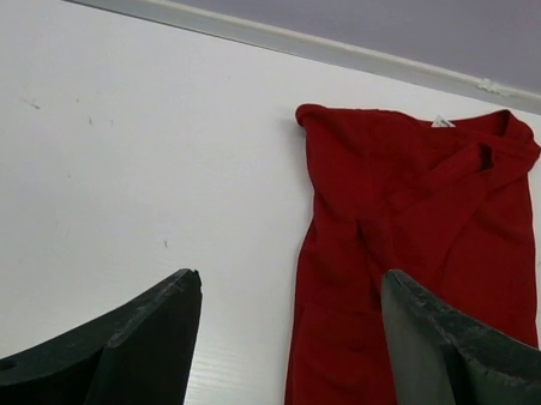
Compute the depth of point (x=246, y=104) in camera coordinates. No need to be exact. Don't use digits. -> Forty-nine centimetres.
What's the depth to point (x=229, y=133)? No need to be exact. Don't use digits. -> Forty-eight centimetres.
Camera distance of point (x=60, y=133)? No need to be exact. Don't use digits. -> Forty-five centimetres.
how far is it point (x=60, y=345) to point (x=246, y=104)
No need to be exact. Don't use digits. -> Forty-two centimetres.
What's the distance to point (x=60, y=345) from the camera position? No need to be exact. Don't use digits. -> Nine centimetres.
What distance separates point (x=204, y=271) from the camera? No need to be exact. Don't use digits. -> Forty-one centimetres.
Could you tell me how far apart point (x=314, y=1) and point (x=204, y=271) really are? No need to be exact. Don't use digits. -> Thirty-one centimetres.
Work out how far point (x=445, y=56) is from the camera's viewpoint. No need to be exact. Don't use digits. -> Fifty-four centimetres.
